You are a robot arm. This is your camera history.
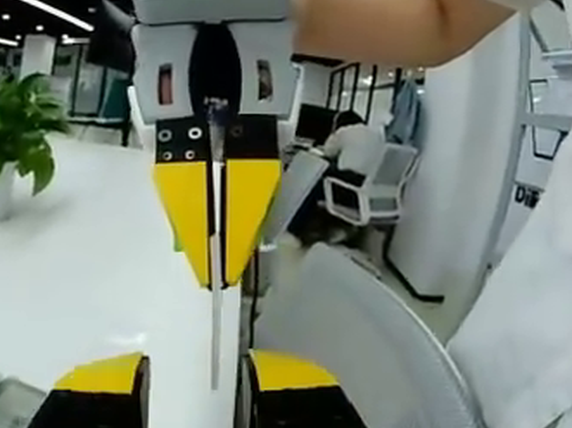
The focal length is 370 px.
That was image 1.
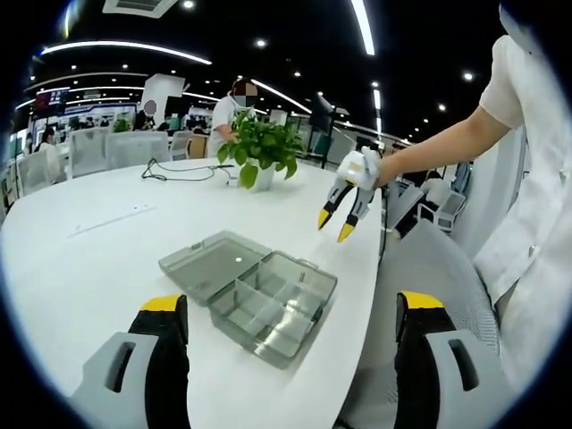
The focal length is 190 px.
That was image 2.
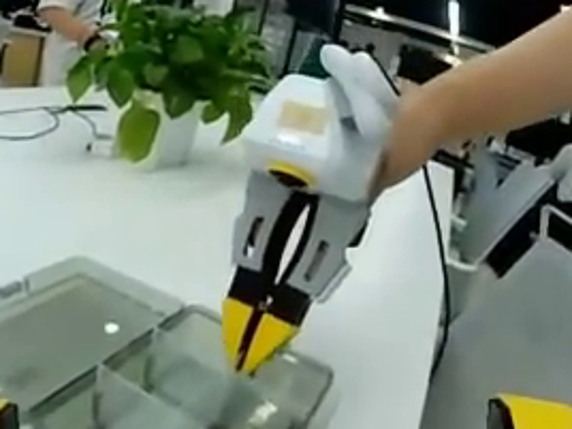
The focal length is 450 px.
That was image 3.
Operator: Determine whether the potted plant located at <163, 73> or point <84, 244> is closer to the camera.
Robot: Point <84, 244>.
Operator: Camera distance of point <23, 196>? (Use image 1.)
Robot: 0.703m.
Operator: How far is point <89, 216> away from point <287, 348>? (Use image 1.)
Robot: 0.556m.
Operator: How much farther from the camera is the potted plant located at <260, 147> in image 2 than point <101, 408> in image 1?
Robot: 0.581m.
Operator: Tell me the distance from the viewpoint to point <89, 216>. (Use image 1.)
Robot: 0.693m.
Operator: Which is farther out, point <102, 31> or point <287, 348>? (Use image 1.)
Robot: Point <102, 31>.
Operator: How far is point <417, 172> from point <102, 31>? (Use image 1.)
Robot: 2.275m.
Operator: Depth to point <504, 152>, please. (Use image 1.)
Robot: 1.742m.
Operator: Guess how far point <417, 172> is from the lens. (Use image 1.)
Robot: 2.560m.
